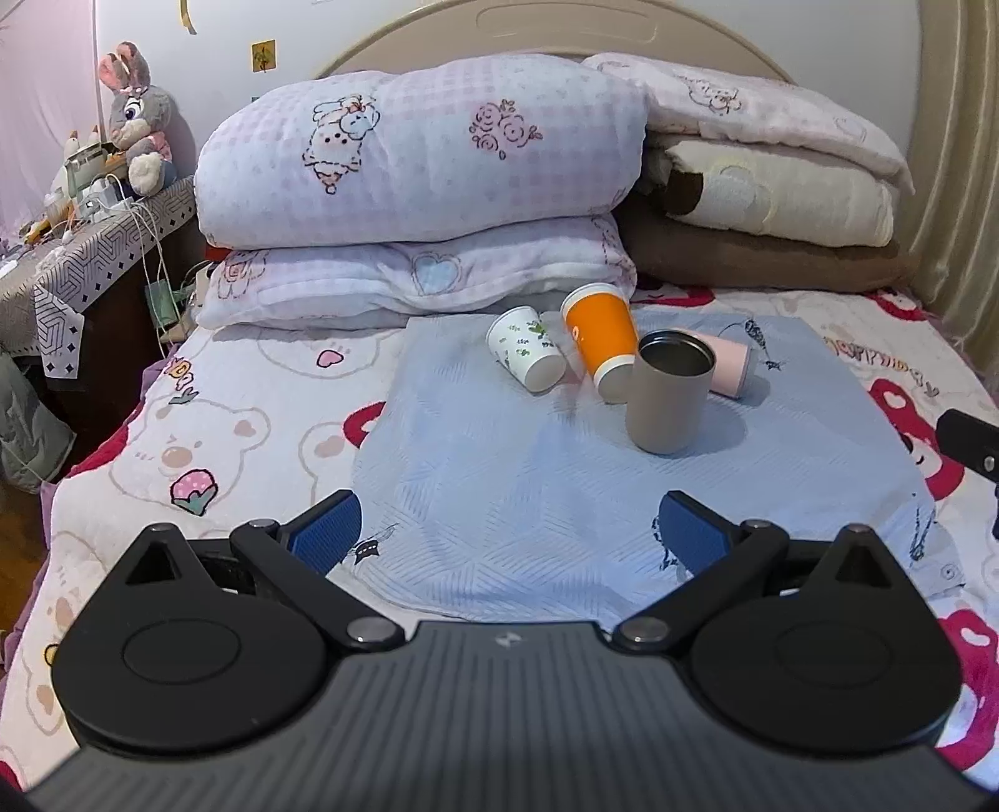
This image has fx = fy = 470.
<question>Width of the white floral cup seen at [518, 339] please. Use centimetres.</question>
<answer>6.1 cm</answer>
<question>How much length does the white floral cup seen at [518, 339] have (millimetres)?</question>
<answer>99 mm</answer>
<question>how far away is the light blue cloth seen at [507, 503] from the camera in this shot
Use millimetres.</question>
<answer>408 mm</answer>
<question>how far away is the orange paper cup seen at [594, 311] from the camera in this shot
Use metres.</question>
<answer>0.532 m</answer>
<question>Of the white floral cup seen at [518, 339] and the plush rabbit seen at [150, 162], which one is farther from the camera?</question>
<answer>the plush rabbit</answer>
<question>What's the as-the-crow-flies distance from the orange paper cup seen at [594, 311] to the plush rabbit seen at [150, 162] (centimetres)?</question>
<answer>116.4 cm</answer>
